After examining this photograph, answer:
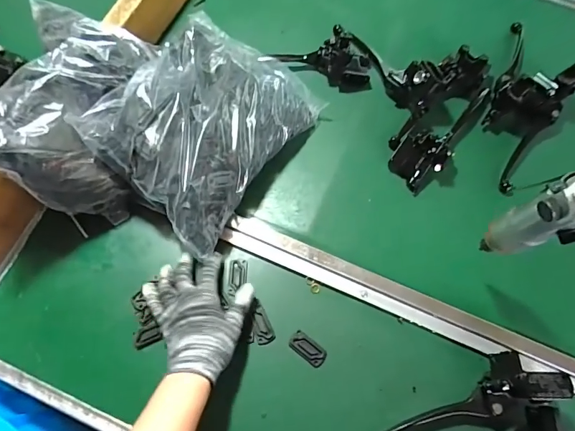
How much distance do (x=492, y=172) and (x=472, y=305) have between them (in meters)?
0.203

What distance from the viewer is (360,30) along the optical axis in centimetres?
68.9

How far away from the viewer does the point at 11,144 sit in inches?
16.46

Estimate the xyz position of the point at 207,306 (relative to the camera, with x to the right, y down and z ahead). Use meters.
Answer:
(-0.093, 0.106, 0.466)

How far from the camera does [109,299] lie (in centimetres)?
54.0

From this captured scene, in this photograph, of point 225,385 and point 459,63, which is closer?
point 225,385

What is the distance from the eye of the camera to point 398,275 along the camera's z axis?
56.2 cm

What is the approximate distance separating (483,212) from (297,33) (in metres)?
0.428

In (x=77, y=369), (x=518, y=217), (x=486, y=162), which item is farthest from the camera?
(x=486, y=162)

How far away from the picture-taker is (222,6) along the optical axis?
70.1 cm

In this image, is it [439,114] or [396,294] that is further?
[439,114]

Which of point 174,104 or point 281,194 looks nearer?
point 174,104

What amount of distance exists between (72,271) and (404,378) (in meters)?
0.446

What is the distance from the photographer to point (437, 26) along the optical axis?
696mm

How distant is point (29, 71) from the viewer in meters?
0.445

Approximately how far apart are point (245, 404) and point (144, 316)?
0.167 m

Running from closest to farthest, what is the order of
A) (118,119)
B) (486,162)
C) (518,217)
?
(518,217)
(118,119)
(486,162)

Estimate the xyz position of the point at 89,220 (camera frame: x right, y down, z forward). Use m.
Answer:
(-0.271, 0.007, 0.547)

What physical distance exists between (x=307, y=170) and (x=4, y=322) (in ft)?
1.473

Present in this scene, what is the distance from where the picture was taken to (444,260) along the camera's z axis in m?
0.547

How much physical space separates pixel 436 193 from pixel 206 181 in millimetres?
330

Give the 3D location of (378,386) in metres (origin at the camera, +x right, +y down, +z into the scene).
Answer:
(0.113, 0.213, 0.495)

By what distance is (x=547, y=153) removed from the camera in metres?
0.608
